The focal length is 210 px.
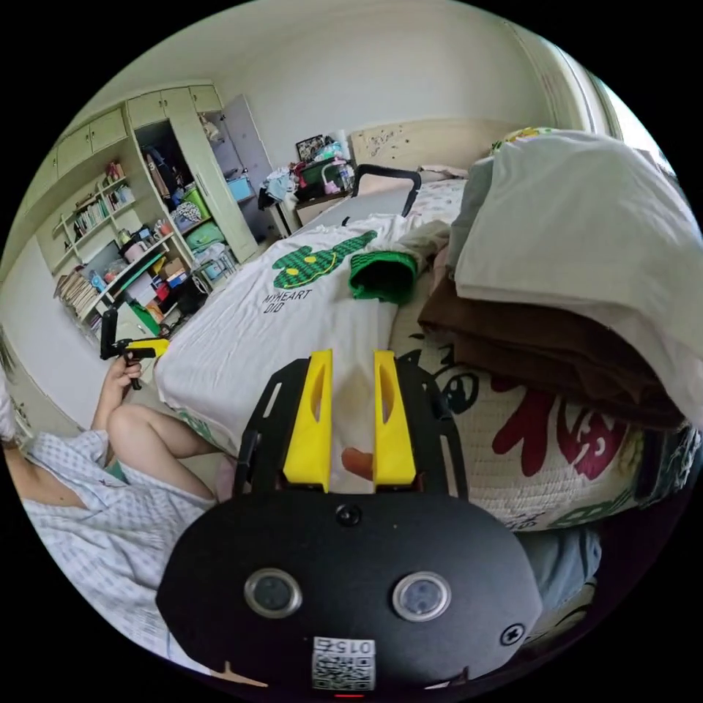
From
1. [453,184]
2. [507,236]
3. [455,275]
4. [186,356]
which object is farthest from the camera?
[453,184]

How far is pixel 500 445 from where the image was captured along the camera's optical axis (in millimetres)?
143

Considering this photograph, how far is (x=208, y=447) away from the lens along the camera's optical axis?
549mm

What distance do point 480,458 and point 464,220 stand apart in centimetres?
25.3

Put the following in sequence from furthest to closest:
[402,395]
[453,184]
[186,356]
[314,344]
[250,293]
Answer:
[453,184]
[250,293]
[186,356]
[314,344]
[402,395]

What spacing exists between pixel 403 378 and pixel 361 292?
0.719ft

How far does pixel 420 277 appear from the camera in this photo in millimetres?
316

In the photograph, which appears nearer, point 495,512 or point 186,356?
point 495,512

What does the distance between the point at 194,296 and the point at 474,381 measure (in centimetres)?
244.5

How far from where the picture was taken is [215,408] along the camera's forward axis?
0.25 metres

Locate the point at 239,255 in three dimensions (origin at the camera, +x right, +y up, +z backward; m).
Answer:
(-1.393, 1.231, -2.141)

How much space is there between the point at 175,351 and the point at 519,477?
1.996ft

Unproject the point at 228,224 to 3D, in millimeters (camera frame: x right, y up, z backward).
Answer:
(-1468, 1536, -1874)

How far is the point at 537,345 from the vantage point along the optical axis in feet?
0.41

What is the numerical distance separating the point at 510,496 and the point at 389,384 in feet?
0.57

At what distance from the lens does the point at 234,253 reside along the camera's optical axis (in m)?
2.07

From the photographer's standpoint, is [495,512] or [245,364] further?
[245,364]

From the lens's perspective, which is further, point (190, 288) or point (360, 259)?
point (190, 288)

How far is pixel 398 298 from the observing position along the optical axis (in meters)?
0.28

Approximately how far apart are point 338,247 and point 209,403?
43.2cm

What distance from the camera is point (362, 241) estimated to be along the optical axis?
456 mm

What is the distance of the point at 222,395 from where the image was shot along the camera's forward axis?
24.9 cm

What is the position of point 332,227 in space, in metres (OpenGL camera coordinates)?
(-0.073, 0.441, -0.630)
